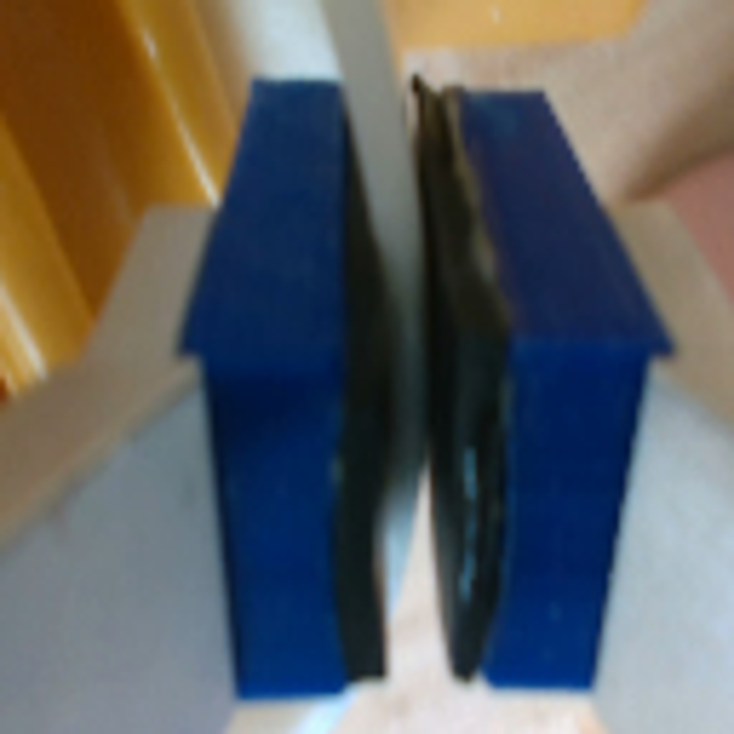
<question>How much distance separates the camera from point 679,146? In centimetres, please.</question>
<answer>14.4</answer>
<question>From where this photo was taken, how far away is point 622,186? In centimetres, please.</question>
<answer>14.6</answer>
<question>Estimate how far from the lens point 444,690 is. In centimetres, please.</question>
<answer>22.1</answer>
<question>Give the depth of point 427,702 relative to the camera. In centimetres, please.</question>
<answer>22.3</answer>
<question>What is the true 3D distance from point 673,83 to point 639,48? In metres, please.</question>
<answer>0.009</answer>
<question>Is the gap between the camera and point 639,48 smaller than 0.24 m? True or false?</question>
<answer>true</answer>
